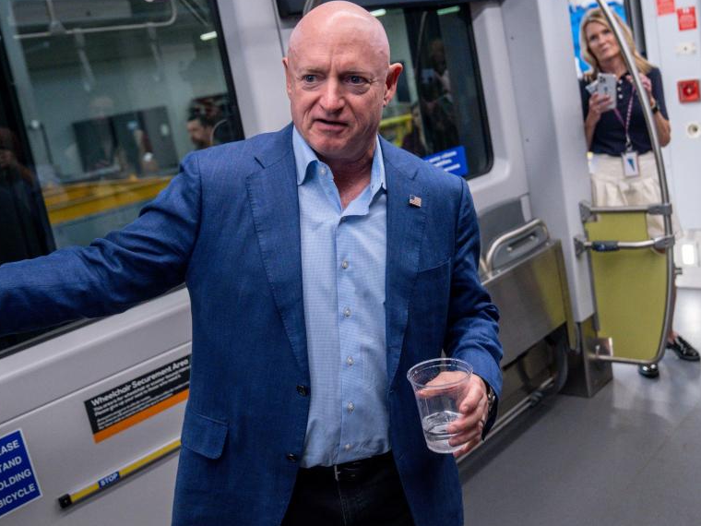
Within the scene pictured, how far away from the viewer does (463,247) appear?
181 cm

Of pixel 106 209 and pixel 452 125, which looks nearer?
pixel 106 209

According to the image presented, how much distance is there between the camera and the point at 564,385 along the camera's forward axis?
4.12 m

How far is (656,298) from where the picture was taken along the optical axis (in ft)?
12.2

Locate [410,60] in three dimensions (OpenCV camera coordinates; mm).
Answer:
(274, -915, 3561)

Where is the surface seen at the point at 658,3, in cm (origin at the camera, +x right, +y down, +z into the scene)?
(207, -175, 521)

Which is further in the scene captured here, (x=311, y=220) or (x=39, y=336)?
(x=39, y=336)

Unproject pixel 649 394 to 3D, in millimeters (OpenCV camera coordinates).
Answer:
(1518, 667, 3952)

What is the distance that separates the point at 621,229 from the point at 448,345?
226cm

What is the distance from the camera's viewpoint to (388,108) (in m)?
3.51

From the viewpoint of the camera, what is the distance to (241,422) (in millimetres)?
1631

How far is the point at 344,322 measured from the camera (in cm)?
162

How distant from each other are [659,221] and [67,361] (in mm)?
2998

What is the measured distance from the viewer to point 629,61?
10.7ft

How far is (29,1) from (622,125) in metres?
2.91

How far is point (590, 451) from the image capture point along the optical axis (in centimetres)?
349

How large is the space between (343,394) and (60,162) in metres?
1.28

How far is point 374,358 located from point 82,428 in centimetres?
106

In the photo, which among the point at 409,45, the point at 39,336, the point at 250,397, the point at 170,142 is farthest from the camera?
the point at 409,45

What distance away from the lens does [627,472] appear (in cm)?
327

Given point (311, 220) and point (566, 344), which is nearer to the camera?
point (311, 220)

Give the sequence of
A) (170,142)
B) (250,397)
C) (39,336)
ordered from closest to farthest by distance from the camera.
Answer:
(250,397) → (39,336) → (170,142)

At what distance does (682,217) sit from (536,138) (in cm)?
219
